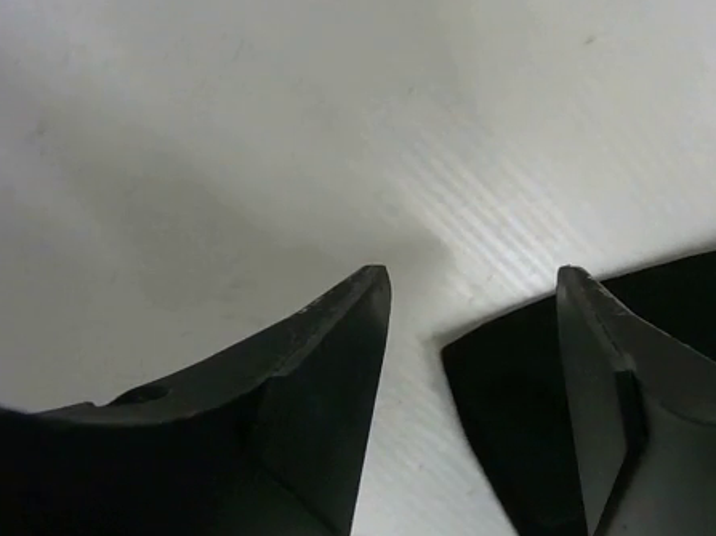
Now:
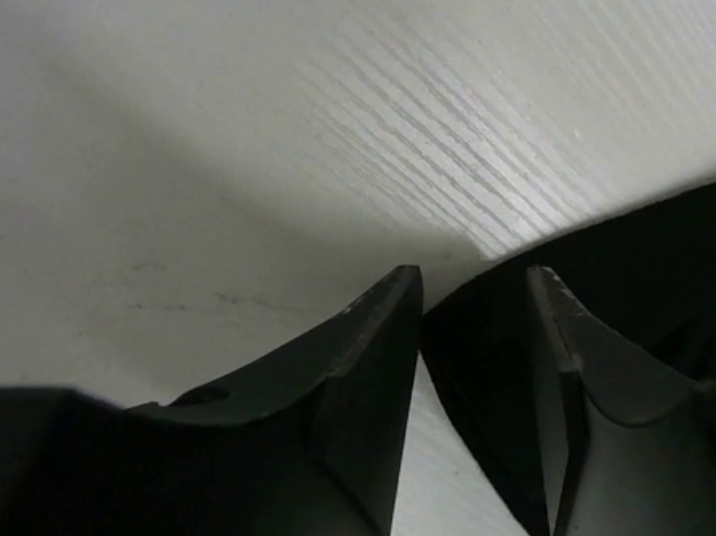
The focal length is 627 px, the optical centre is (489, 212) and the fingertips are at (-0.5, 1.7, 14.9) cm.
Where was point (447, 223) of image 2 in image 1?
[473, 270]
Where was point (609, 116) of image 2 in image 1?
[612, 193]
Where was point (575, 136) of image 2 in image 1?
[583, 209]
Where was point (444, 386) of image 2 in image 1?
[464, 410]
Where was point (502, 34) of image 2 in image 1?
[524, 124]
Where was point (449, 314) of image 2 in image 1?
[471, 347]
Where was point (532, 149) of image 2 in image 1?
[547, 216]
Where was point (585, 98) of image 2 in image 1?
[592, 178]
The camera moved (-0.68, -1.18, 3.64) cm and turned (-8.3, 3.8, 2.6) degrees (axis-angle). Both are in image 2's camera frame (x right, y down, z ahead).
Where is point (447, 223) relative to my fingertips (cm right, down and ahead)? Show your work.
Same point in image 1: (473, 270)
Lens distortion: small
With the camera's turn undone = (473, 270) rotated by (8.3, -3.8, -2.6) degrees = (432, 181)
Shift in y = 181 - 223 = -42 px
Pixels from centre = 181 - 212 = -31 px
Depth = (focal length * move down - pixels from centre * move ahead) / shift = (627 * (-1.18) - (-31) * 3.64) / (-42) = (-739.86 - (-112.84)) / (-42) = -627.02 / (-42) = 14.9 cm
Right of the camera = (x - centre x) * depth / focal length = (447 - 489) * 14.9 / 627 = -1.0 cm
Down from the camera = (y - centre y) * depth / focal length = (223 - 212) * 14.9 / 627 = 0.3 cm
Offset = (right, down, depth) - fingertips = (-1.0, 0.3, 14.9) - (-0.5, 1.7, 14.9) = (-0.5, -1.4, 0.0) cm
If I closed now, would that point be between the fingertips? maybe
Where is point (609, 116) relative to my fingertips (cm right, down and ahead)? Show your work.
Same point in image 1: (612, 193)
Lens distortion: small
With the camera's turn undone = (612, 193) rotated by (8.3, -3.8, -2.6) degrees = (568, 97)
Shift in x = 568 - 609 = -41 px
Pixels from centre = 568 - 489 = 79 px
Depth = (focal length * move right - pixels from centre * move ahead) / shift = (627 * (-0.68) - 79 * 3.64) / (-41) = (-426.36 - 287.56) / (-41) = -713.92 / (-41) = 17.4 cm
Right of the camera = (x - centre x) * depth / focal length = (609 - 489) * 17.4 / 627 = 3.3 cm
Down from the camera = (y - centre y) * depth / focal length = (116 - 212) * 17.4 / 627 = -2.7 cm
Offset = (right, down, depth) - fingertips = (3.3, -2.7, 17.4) - (-0.5, 1.7, 14.9) = (3.8, -4.4, 2.5) cm
If I closed now, would that point be between the fingertips? no
